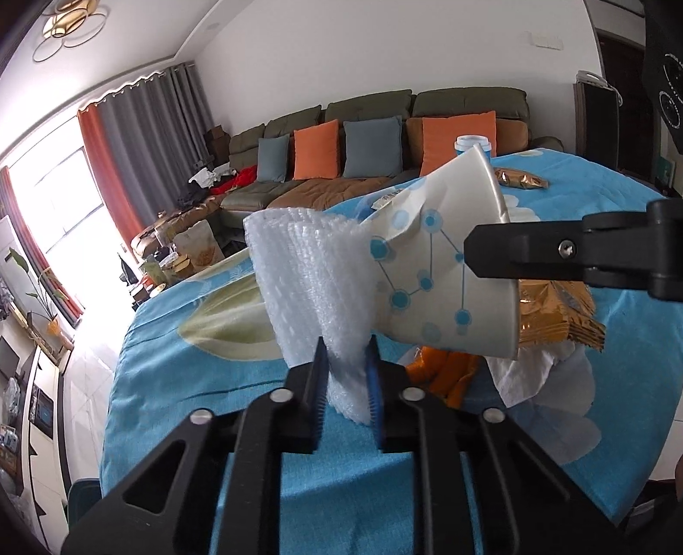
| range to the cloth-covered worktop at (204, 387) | 173 millimetres |
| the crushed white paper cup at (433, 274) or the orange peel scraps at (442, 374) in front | The crushed white paper cup |
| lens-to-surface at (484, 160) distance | 83 millimetres |
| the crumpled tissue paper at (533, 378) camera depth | 111 millimetres |
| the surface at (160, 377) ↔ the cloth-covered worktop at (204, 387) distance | 59 millimetres |
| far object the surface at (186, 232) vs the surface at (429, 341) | The surface at (186, 232) |
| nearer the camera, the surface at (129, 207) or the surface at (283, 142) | The surface at (283, 142) |
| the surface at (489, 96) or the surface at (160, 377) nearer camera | The surface at (160, 377) |
